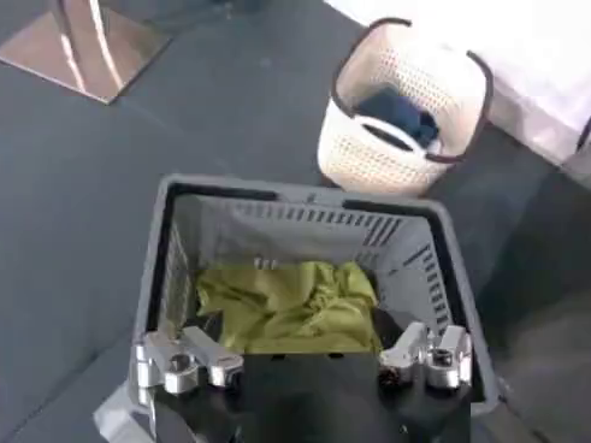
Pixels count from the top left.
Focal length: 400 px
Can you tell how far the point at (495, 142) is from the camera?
45.4 inches from the camera.
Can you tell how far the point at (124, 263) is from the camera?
27.6 inches from the camera.
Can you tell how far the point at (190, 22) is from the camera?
46.6 inches from the camera.
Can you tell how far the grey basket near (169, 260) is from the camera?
21.4 inches from the camera.
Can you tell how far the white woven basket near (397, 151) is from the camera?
29.1 inches from the camera.
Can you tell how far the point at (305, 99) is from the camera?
42.2 inches from the camera.
